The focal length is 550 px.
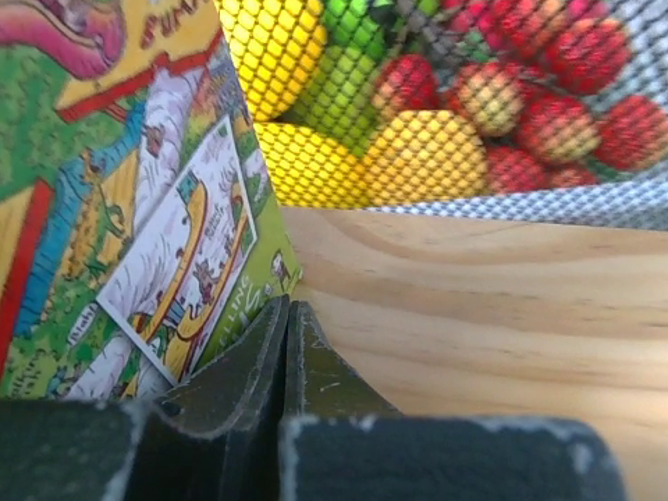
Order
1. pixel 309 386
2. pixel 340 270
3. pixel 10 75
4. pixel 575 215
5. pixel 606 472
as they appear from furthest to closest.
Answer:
pixel 575 215 → pixel 340 270 → pixel 309 386 → pixel 10 75 → pixel 606 472

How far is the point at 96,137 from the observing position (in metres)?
0.077

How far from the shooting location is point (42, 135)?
0.067m

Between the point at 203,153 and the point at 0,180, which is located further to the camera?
the point at 203,153

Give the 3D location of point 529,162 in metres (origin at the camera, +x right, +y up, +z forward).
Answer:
(0.100, 0.045, 0.281)

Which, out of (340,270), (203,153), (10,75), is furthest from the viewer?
(340,270)

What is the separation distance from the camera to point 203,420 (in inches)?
2.74

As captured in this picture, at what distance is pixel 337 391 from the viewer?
0.084 metres

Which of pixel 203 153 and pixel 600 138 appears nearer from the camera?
pixel 203 153

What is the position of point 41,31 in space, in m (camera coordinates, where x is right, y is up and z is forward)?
(-0.036, 0.027, 0.065)

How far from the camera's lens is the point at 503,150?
282 mm

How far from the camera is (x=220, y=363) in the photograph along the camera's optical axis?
96 millimetres

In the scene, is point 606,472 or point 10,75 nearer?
point 606,472

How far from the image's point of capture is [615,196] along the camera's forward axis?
229 mm

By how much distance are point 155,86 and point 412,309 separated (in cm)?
9.2

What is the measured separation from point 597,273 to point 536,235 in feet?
0.062

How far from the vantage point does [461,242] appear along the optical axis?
0.522 feet

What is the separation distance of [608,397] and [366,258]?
7.2 cm

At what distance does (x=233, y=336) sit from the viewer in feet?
0.412

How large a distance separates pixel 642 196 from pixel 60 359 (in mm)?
230

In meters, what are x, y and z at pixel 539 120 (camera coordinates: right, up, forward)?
(0.104, 0.066, 0.278)

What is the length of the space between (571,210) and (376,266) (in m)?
0.112

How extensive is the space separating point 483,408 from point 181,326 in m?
0.080
